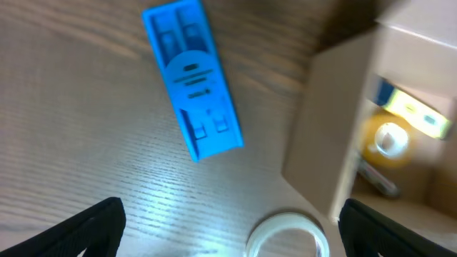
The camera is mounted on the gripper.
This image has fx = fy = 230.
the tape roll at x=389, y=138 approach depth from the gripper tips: 15.2 centimeters.
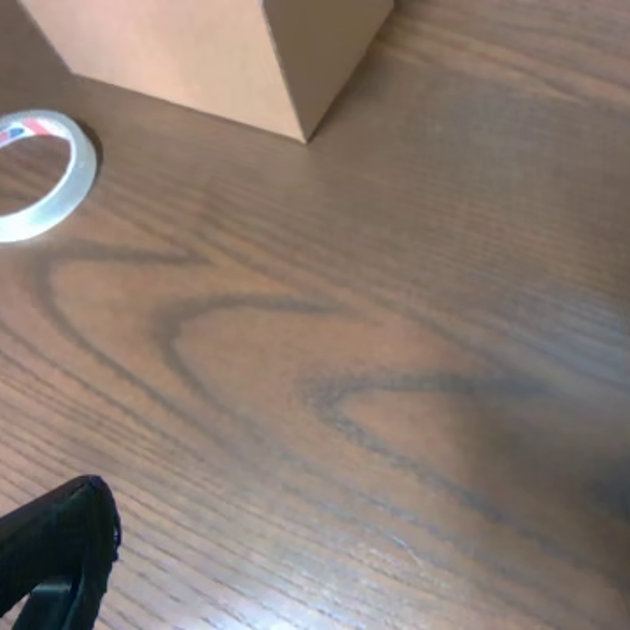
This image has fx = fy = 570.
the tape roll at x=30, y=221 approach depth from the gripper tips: 25.1 centimeters.
